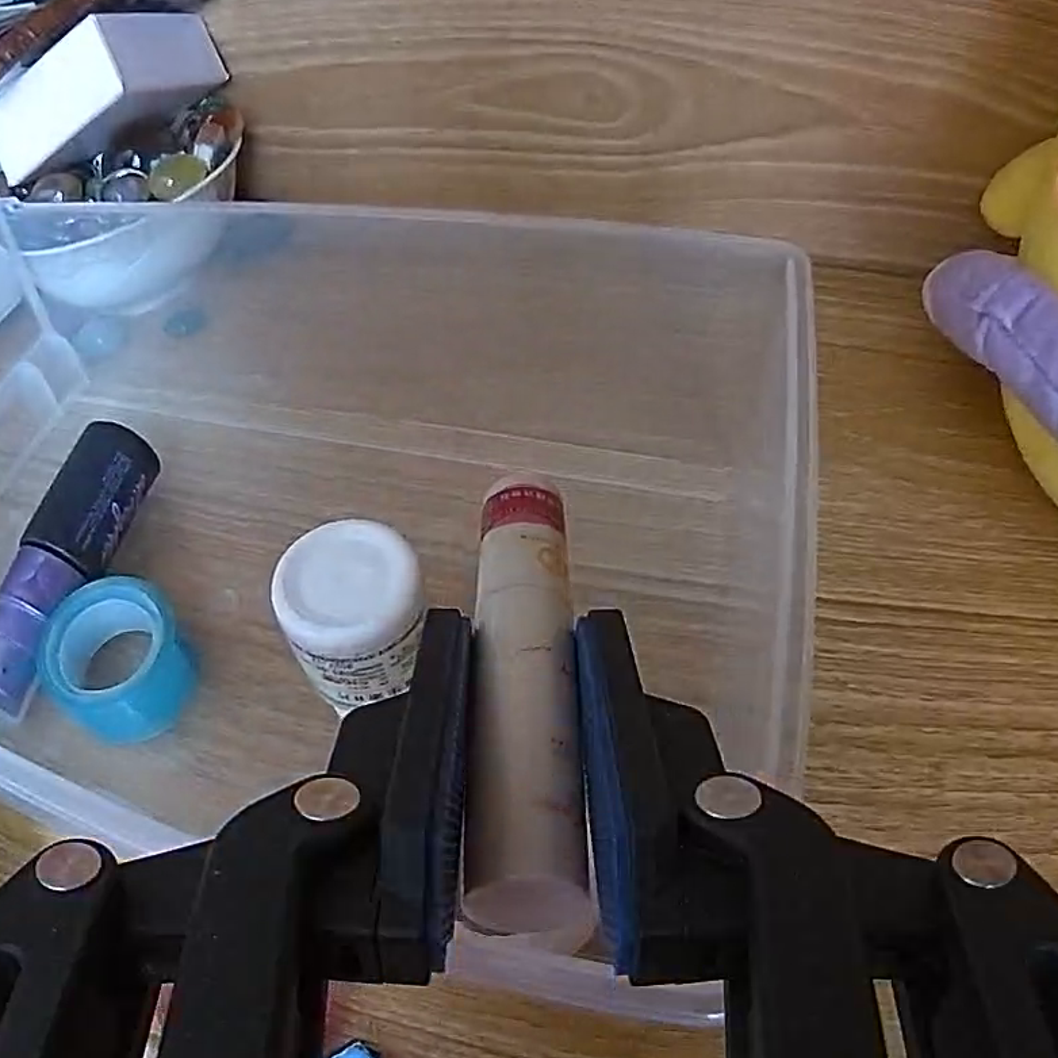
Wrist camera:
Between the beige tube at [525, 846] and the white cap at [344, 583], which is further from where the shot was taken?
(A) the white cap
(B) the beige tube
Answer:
A
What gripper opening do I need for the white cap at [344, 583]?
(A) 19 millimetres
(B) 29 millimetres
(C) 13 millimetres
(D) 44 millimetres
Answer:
B
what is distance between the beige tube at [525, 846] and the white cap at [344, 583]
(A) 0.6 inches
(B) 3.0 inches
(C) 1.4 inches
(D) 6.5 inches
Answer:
B
